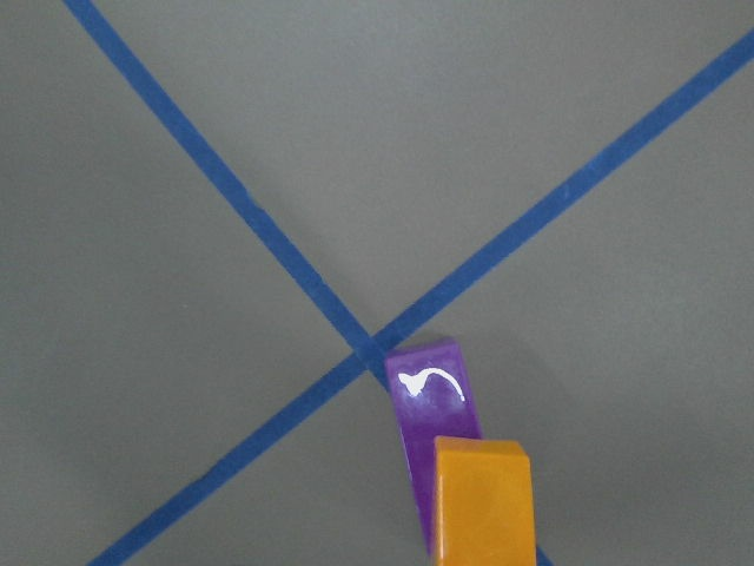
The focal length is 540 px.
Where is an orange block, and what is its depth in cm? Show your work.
Position in the image: (483, 486)
Edges: (435, 501), (531, 501)
Size in pixels = 531 − 435 = 96 px
True size ≈ 3.1 cm
Distance from the camera = focal length × true size / size in pixels = 540 × 3.1 / 96 = 17.4 cm
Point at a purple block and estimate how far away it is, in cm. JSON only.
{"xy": [430, 392], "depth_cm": 21.5}
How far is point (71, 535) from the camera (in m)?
0.254
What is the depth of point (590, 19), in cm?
23.1
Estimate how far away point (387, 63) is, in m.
0.237
